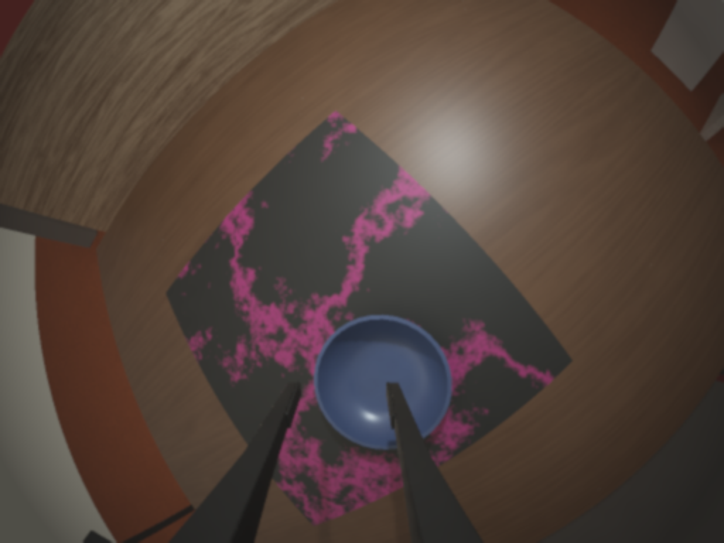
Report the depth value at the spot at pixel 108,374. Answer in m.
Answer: 1.605 m
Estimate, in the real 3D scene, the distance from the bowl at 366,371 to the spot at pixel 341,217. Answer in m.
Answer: 0.135 m
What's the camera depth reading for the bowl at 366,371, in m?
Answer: 0.234 m
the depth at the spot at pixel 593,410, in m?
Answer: 0.178 m
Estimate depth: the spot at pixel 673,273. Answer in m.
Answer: 0.166 m
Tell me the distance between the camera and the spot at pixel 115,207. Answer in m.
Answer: 0.438 m
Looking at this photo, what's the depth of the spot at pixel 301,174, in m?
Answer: 0.280 m
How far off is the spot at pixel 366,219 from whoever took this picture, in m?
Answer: 0.255 m
